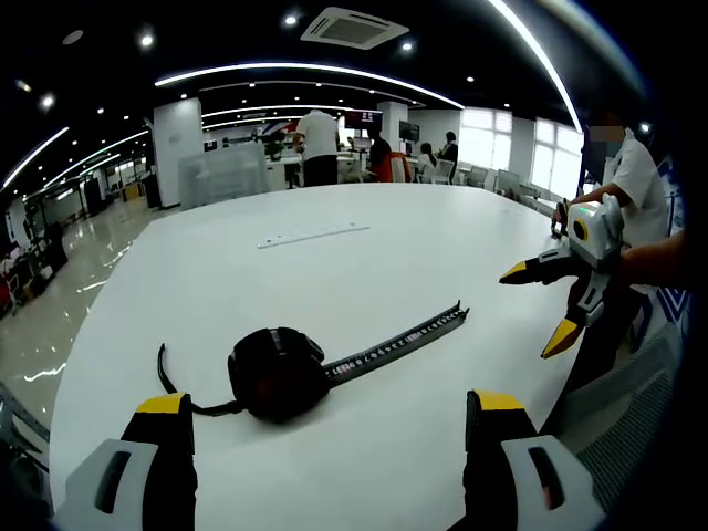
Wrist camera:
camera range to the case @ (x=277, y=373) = 17.1 cm
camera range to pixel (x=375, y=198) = 87.4 cm
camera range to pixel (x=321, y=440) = 18.2 cm
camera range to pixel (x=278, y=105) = 492.4 cm
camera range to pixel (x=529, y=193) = 220.6 cm
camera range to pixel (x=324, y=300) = 35.5 cm
